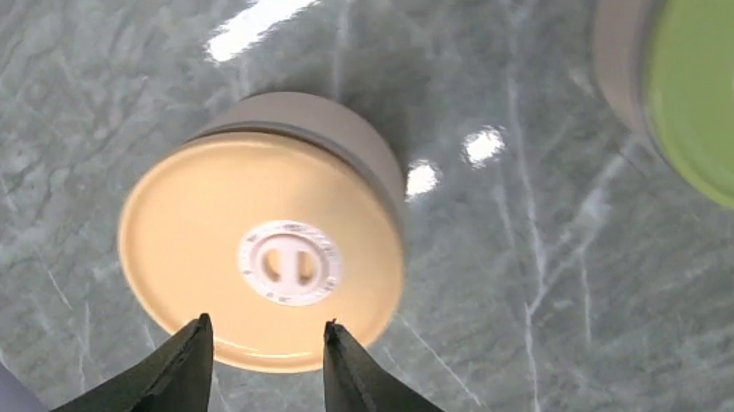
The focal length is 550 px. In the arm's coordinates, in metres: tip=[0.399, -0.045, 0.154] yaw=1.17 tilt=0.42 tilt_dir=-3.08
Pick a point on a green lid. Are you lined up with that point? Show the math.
Green lid: at (691, 63)
Where the gripper would land: (311, 228)
Offset right in the image ≈ 0.110 m
Offset up in the image ≈ 0.065 m
Image right, in the arm's axes = (cos(yaw), sin(yaw)) = (cos(1.17), sin(1.17)) = (0.390, 0.921)
Image up, in the arm's axes = (-sin(yaw), cos(yaw)) = (-0.921, 0.390)
Move = offset right × image right + offset up × image up = 0.110 × (0.390, 0.921) + 0.065 × (-0.921, 0.390) = (-0.017, 0.127) m
Target = tip + move = (0.399, -0.045) + (-0.017, 0.127) = (0.382, 0.082) m
Distance to move = √((-0.017)² + 0.127²) = 0.128 m
Lined up (within 0.02 m)? 0.128 ≥ 0.02, so no
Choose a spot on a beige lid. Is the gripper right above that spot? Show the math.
Beige lid: at (255, 230)
Where the gripper would land: (311, 228)
Offset right in the image ≈ -0.022 m
Offset up in the image ≈ -0.004 m
Image right, in the arm's axes = (cos(yaw), sin(yaw)) = (cos(1.17), sin(1.17)) = (0.390, 0.921)
Image up, in the arm's axes = (-sin(yaw), cos(yaw)) = (-0.921, 0.390)
Move = offset right × image right + offset up × image up = -0.022 × (0.390, 0.921) + (-0.004) × (-0.921, 0.390) = (-0.005, -0.022) m
Target = tip + move = (0.399, -0.045) + (-0.005, -0.022) = (0.394, -0.067) m
Distance to move = √((-0.005)² + (-0.022)²) = 0.023 m
Lined up (within 0.02 m)? 0.023 ≥ 0.02, so no
